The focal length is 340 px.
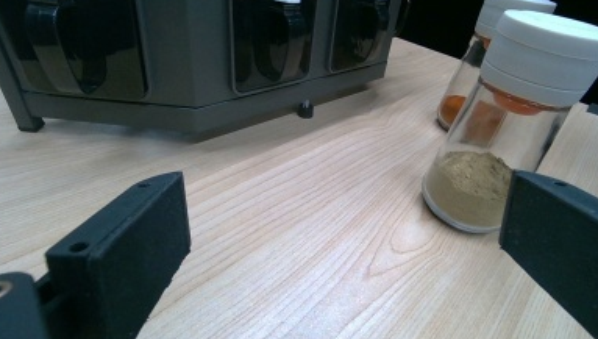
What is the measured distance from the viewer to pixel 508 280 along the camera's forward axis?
19.9cm

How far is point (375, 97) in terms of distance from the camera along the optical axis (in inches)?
15.74

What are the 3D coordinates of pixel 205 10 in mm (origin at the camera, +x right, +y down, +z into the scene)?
(-60, -102, 215)

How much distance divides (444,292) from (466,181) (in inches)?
2.73

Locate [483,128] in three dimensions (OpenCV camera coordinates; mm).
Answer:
(108, -24, 195)

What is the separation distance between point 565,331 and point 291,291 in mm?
147

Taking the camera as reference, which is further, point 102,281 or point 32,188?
point 32,188

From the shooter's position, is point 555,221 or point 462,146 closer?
point 555,221

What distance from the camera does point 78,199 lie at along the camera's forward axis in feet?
0.700

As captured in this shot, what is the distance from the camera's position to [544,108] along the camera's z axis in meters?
0.174

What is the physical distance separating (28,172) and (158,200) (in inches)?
8.22

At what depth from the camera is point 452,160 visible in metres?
0.216

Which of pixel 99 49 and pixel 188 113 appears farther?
pixel 188 113

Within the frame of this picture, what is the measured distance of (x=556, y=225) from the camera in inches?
2.99

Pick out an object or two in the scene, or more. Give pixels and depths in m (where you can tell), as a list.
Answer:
- orange-powder jar [476,63]
- dark grey rack [180,94]: 0.240 m
- tan-powder jar [495,133]: 0.191 m

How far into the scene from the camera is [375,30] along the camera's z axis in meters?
0.304

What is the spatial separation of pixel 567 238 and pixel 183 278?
0.531ft

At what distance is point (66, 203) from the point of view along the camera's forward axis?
8.23 inches
